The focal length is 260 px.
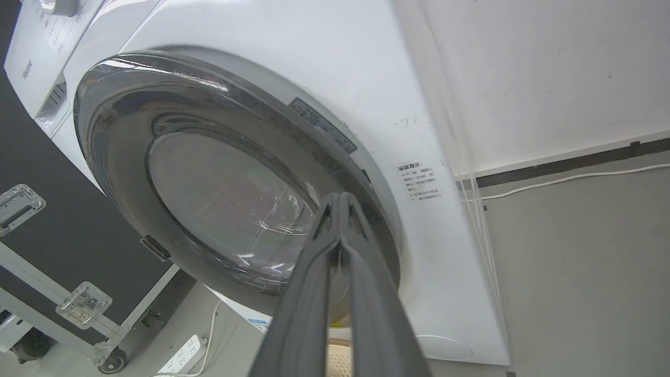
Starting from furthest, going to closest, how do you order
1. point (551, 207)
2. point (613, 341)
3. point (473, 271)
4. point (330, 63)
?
point (551, 207) > point (613, 341) > point (473, 271) > point (330, 63)

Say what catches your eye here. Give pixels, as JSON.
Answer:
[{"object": "door", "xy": [219, 198]}]

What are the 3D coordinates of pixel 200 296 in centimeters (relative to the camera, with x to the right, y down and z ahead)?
(-61.8, 51.8, 117.7)

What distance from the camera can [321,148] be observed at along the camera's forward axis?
197 mm

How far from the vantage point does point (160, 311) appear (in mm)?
1226

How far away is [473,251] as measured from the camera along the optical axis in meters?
0.272

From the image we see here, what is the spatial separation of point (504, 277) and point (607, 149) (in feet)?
1.450

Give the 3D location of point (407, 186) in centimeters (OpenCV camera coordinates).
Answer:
(6.8, 0.2, 23.7)

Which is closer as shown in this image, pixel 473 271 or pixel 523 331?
pixel 473 271

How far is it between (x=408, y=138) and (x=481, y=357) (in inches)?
17.97

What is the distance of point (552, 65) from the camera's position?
1.901ft

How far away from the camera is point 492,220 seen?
739 millimetres

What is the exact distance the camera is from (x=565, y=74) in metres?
0.581

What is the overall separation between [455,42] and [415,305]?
0.605m

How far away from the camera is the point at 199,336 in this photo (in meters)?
0.919

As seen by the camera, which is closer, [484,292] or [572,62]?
[484,292]

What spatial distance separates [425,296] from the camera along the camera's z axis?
0.362 metres

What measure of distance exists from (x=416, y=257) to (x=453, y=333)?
8.46 inches
